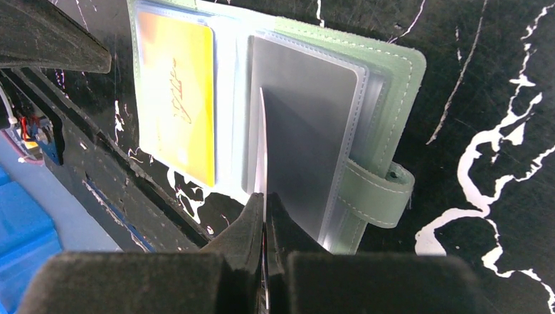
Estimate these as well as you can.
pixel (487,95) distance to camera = 9.5 cm
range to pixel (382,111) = 11.1 cm
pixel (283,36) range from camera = 12.3 cm
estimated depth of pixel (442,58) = 9.8 cm
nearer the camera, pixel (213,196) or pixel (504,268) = pixel (504,268)
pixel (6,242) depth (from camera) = 44.5 cm
